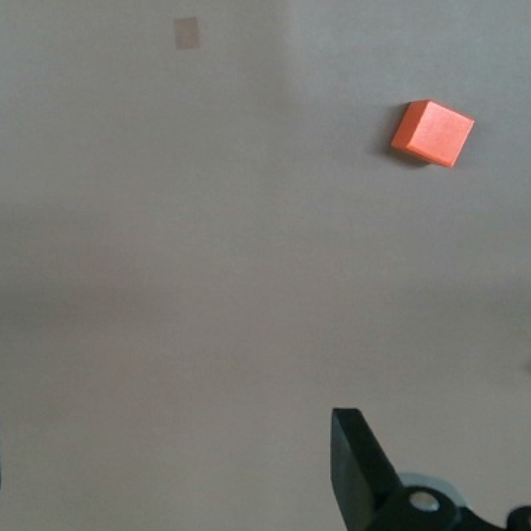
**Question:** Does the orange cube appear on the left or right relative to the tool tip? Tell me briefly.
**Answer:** I'd say right.

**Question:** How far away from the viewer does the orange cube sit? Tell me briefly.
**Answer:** Around 526 mm.

